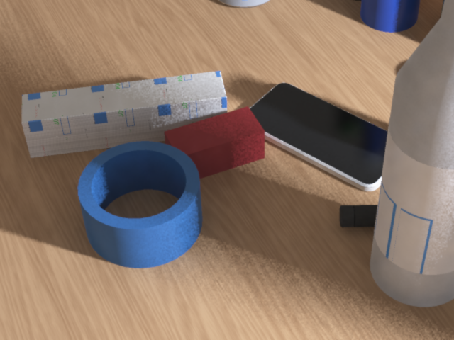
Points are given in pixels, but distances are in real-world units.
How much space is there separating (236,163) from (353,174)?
0.337 feet

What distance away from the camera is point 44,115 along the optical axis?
2.564 ft

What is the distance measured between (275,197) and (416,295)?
0.507 ft

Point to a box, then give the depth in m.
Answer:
(118, 112), 0.786 m

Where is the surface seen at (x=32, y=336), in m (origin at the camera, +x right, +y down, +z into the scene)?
(-0.146, 0.125, 0.674)

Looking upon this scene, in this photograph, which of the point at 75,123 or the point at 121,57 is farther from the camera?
the point at 121,57

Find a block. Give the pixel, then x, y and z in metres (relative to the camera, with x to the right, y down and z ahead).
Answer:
[220,141], at (-0.006, -0.025, 0.768)

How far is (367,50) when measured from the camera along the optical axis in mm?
903

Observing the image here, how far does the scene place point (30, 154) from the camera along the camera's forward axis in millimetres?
804

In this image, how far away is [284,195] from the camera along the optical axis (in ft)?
2.516

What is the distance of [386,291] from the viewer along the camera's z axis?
68.9 cm

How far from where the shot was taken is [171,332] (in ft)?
2.206

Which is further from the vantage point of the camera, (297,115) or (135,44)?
(135,44)

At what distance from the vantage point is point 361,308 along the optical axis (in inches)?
26.88

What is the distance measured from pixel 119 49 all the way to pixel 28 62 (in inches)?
3.66

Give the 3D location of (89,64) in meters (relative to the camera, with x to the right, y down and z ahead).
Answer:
(-0.138, -0.106, 0.900)

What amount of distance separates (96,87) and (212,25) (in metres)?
0.186

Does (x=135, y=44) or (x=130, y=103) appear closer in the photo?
(x=130, y=103)

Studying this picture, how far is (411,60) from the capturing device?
1.858 feet
